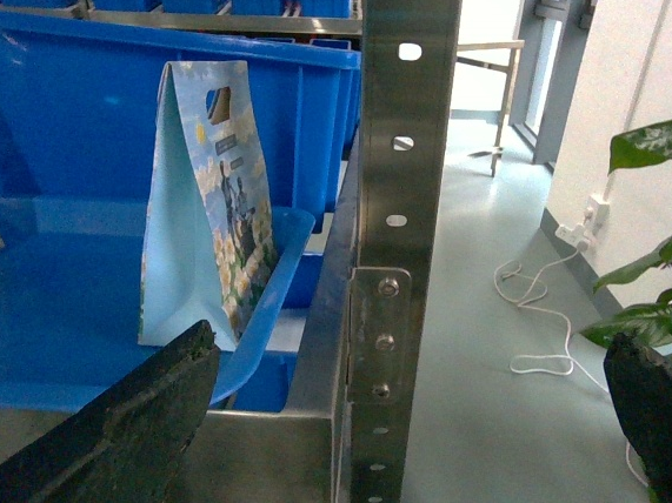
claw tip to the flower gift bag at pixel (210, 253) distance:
0.185 meters
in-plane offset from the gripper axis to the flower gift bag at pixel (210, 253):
0.099 meters left, 0.070 meters down
